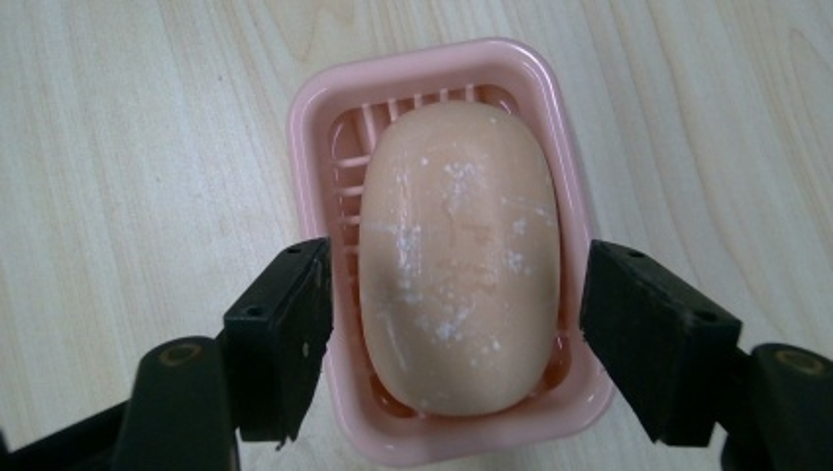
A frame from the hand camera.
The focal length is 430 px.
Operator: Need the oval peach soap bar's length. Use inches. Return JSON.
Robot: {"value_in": 3.5}
